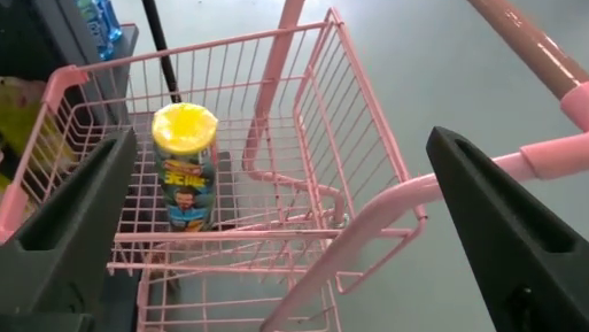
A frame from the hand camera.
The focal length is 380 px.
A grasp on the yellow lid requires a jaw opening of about 65 millimeters.
